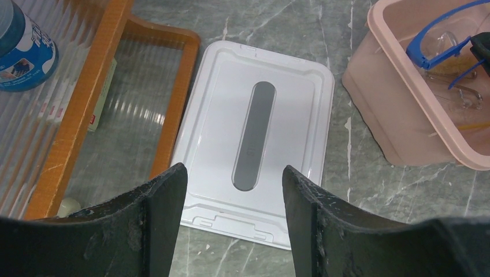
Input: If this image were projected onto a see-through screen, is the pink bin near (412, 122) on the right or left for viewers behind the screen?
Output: left
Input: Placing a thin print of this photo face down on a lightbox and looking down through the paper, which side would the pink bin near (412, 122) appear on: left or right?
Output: left
